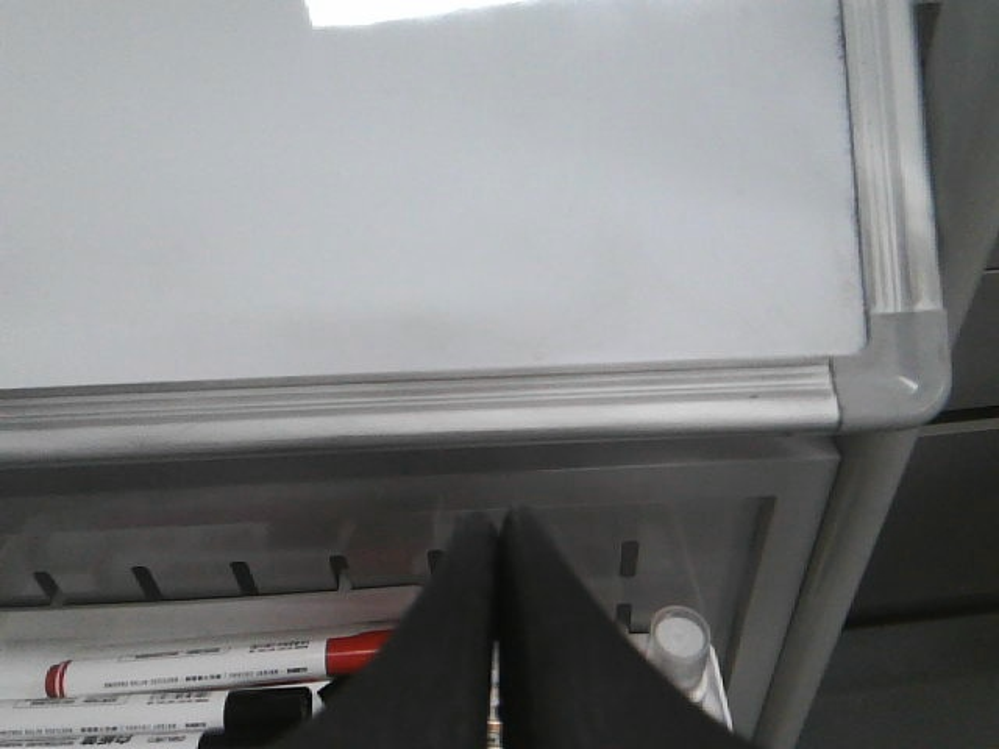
Input: Seen in the photo, is the white tray at pixel (734, 624) positioned left or right of the red cap at pixel (202, 668)?
Output: right
Input: Based on this camera view, which vertical direction (down or up) decreases the gripper's distance from the red cap at pixel (202, 668)?
Output: down
Input: Gripper should close in on the white tray at pixel (734, 624). Down or up in the image?
Output: down
Input: Does moving the gripper forward 0.075 meters result in the fingertips stopping short of the white tray at pixel (734, 624)? Answer yes or no.
Output: yes
Input: Would the gripper's fingertips be short of the red cap at pixel (202, 668) after a 0.07 meters push forward? Answer yes or no.
Output: yes
